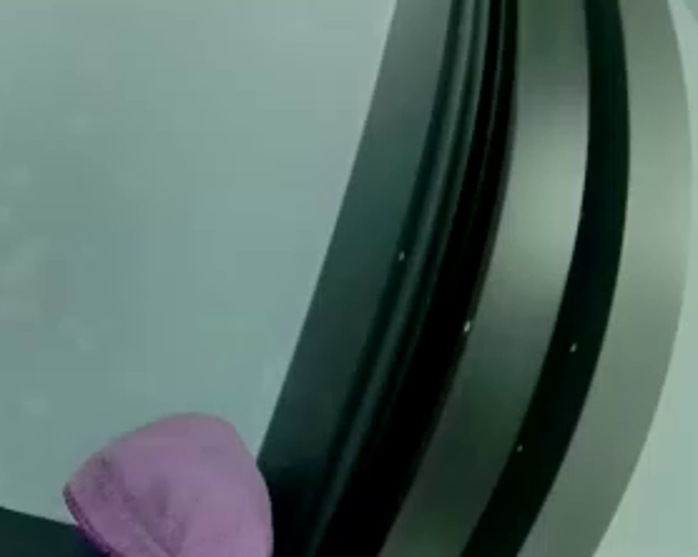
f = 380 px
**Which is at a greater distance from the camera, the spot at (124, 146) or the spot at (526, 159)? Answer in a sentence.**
The farther one is the spot at (124, 146).

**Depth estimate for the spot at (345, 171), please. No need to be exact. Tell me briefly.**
18 cm or so.

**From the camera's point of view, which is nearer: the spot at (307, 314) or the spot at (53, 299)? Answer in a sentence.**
The spot at (53, 299) sits closer.

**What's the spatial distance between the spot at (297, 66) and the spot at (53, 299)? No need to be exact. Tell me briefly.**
~15 cm

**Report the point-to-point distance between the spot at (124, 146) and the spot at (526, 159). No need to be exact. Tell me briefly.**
Approximately 14 cm.

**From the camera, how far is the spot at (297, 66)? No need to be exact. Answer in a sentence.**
It's about 17 cm away.

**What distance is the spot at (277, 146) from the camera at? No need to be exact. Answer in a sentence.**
It's about 16 cm away.

